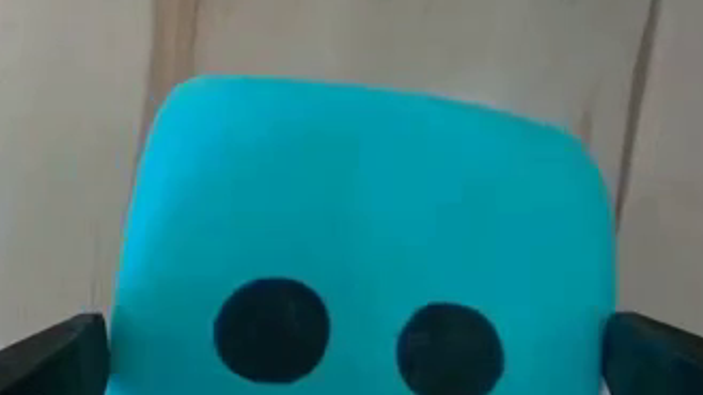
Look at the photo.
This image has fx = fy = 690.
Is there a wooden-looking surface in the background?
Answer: Yes, there is a pale surface that looks like wood in the background.
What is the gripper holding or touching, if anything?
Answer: A teal die-like block
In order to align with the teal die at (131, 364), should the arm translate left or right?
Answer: left
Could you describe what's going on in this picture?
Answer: A bright teal, rounded block with two black dots, much like a die, fills the middle of a close-up view. Dark gripper tips sit on either side of it near the bottom corners. Behind it is a light surface that looks like wood, with a few darker lines.
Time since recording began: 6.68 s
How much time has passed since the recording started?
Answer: 6.68 seconds
